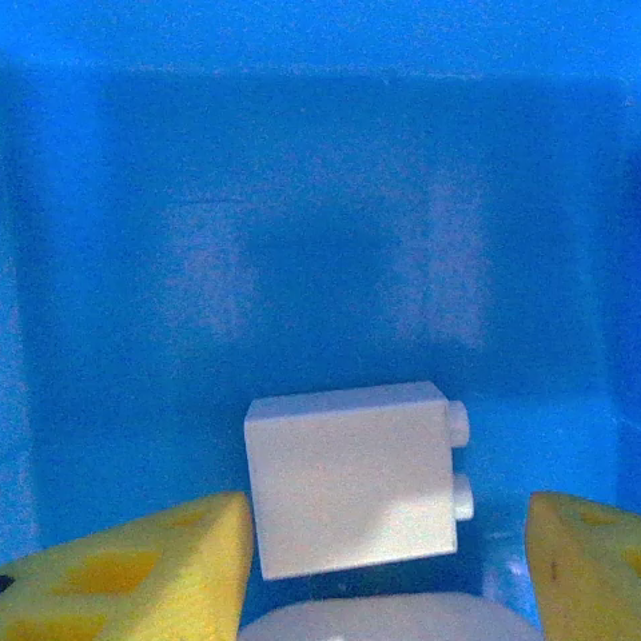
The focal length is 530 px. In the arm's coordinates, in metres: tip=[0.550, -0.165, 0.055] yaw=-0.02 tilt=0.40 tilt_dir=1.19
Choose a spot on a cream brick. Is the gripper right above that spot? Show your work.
Cream brick: pixel (351, 494)
Spot straight below the gripper: (383, 508)
Offset right in the picture ≈ -0.006 m
Offset up in the picture ≈ 0.003 m
Picture right, in the arm's axes = (cos(yaw), sin(yaw)) = (cos(-0.02), sin(-0.02)) = (1.000, -0.020)
Picture up, in the arm's axes = (-sin(yaw), cos(yaw)) = (0.020, 1.000)
Move = offset right × picture right + offset up × picture up = -0.006 × (1.000, -0.020) + 0.003 × (0.020, 1.000) = (-0.006, 0.003) m
Target = tip + move = (0.550, -0.165) + (-0.006, 0.003) = (0.544, -0.162) m
Length of the move = √((-0.006)² + 0.003²) = 0.007 m
Lined up (within 0.02 m)? 0.007 < 0.02, so yes
